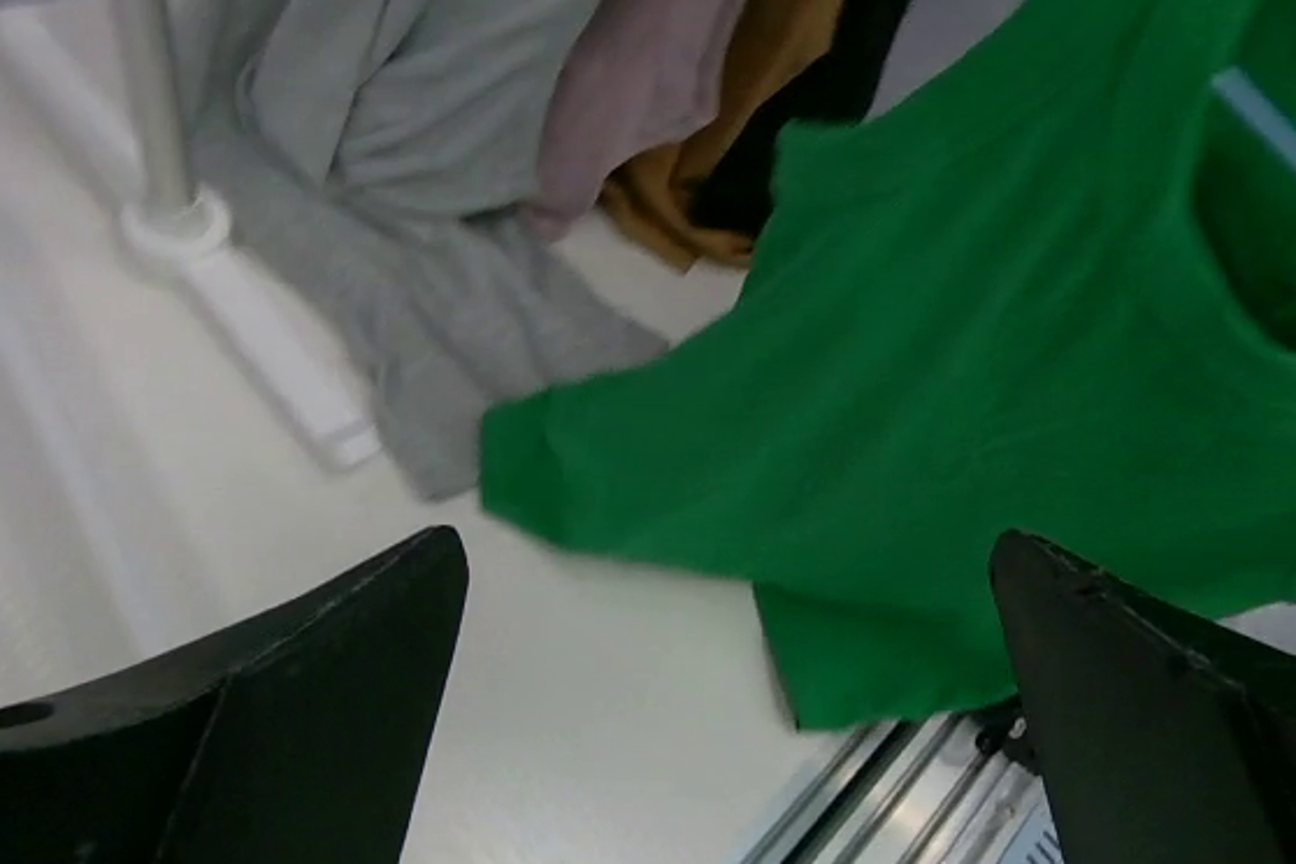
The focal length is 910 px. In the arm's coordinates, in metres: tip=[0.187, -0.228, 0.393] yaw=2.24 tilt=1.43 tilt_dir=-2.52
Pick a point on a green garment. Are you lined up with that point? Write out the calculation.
Green garment: pixel (1050, 305)
Spot straight below the gripper: (458, 852)
Error right in the picture ≈ 0.134 m
Error up in the picture ≈ 0.142 m
Picture right, in the arm's axes = (cos(yaw), sin(yaw)) = (cos(2.24), sin(2.24)) = (-0.620, 0.784)
Picture up, in the arm's axes = (-sin(yaw), cos(yaw)) = (-0.784, -0.620)
Move = error right * picture right + error up * picture up = 0.134 * (-0.620, 0.784) + 0.142 * (-0.784, -0.620) = (-0.194, 0.017) m
Goal = tip + move = (0.187, -0.228) + (-0.194, 0.017) = (-0.007, -0.211) m
Distance to move = sqrt((-0.194)^2 + 0.017^2) = 0.195 m
Lined up (within 0.02 m)? 0.195 >= 0.02, so no
